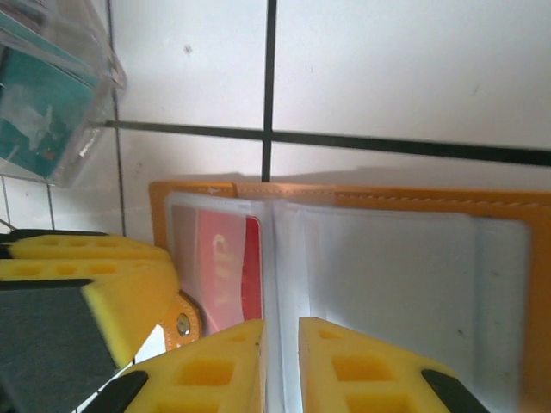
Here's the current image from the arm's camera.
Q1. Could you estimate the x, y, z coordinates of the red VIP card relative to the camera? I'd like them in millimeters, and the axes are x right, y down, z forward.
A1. [-18, 22, 129]

